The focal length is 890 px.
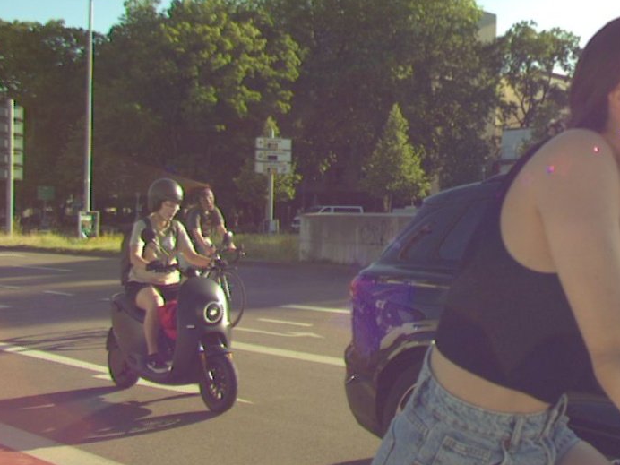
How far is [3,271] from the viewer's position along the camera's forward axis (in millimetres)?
22070

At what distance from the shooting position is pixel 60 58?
262ft

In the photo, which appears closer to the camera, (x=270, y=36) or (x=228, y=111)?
(x=228, y=111)

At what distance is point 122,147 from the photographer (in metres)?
64.6

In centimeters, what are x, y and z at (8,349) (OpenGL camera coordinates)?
(-306, -117, -996)

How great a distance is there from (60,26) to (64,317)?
7547 centimetres

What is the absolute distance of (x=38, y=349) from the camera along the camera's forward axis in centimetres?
986

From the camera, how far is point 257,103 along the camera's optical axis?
2568 inches

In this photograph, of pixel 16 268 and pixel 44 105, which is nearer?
pixel 16 268

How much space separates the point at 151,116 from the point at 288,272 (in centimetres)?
5073

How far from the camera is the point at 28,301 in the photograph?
1509 centimetres

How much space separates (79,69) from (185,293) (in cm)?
7787

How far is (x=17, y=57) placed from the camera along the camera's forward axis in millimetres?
79611

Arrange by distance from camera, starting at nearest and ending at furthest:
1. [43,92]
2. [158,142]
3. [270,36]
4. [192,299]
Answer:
[192,299] < [158,142] < [270,36] < [43,92]

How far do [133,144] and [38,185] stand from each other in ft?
35.1

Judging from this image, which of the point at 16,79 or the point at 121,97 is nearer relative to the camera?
the point at 121,97

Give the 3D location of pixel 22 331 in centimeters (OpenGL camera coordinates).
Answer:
(-337, -114, -1151)

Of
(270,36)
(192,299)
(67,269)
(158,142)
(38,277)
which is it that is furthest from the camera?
(270,36)

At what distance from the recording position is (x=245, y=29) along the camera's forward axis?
67.5m

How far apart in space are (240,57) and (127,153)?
10501 millimetres

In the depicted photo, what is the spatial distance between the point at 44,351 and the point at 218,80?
60.3m

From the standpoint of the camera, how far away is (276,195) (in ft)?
160

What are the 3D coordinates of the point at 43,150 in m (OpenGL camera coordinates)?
(-21.71, 6.72, -78.84)
